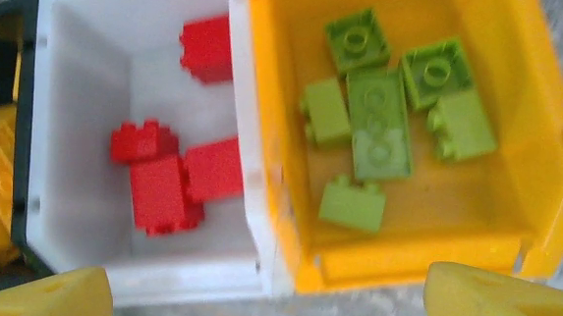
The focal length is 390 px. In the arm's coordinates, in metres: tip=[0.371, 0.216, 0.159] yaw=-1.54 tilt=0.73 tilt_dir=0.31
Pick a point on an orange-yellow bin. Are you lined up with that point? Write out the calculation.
Orange-yellow bin: at (419, 261)
Where the gripper would land if it went straight down: (316, 262)
Offset right in the image ≈ 0.047 m
Offset up in the image ≈ 0.000 m
Image right, in the arm's axes = (cos(yaw), sin(yaw)) = (cos(-1.54), sin(-1.54)) = (0.031, -1.000)
Image up, in the arm's axes = (-sin(yaw), cos(yaw)) = (1.000, 0.031)
Move = offset right × image right + offset up × image up = 0.047 × (0.031, -1.000) + 0.000 × (1.000, 0.031) = (0.001, -0.047) m
Target = tip + move = (0.371, 0.216) + (0.001, -0.047) = (0.372, 0.169) m
Length of the move = √(0.001² + (-0.047)²) = 0.047 m
Lined up (within 0.02 m)? 0.047 ≥ 0.02, so no
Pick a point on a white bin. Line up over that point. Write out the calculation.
White bin: at (136, 282)
Where the gripper would land if it went straight down: (316, 262)
Offset right in the image ≈ -0.096 m
Offset up in the image ≈ -0.010 m
Image right, in the arm's axes = (cos(yaw), sin(yaw)) = (cos(-1.54), sin(-1.54)) = (0.031, -1.000)
Image up, in the arm's axes = (-sin(yaw), cos(yaw)) = (1.000, 0.031)
Move = offset right × image right + offset up × image up = -0.096 × (0.031, -1.000) + (-0.010) × (1.000, 0.031) = (-0.013, 0.096) m
Target = tip + move = (0.371, 0.216) + (-0.013, 0.096) = (0.358, 0.312) m
Length of the move = √((-0.013)² + 0.096²) = 0.097 m
Lined up before the move (within 0.02 m)? 0.097 ≥ 0.02, so no
